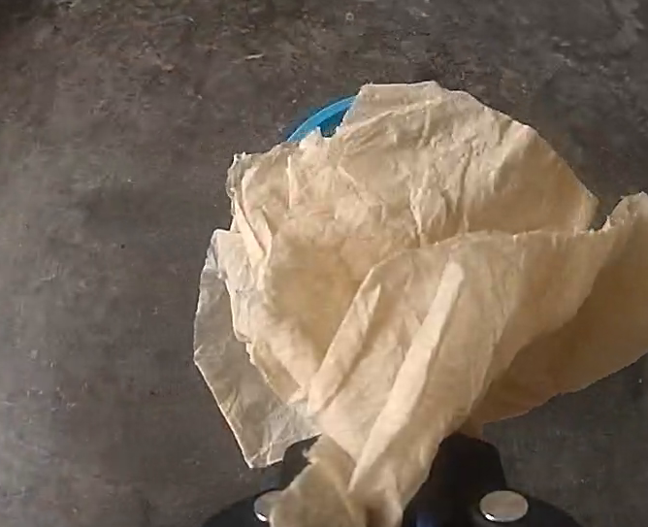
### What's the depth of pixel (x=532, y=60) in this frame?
~84.3 cm

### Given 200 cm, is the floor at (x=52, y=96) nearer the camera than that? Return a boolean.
true

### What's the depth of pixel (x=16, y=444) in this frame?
~59.2 cm

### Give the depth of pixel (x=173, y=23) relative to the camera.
~83.5 cm

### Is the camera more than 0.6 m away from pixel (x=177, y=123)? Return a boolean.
true

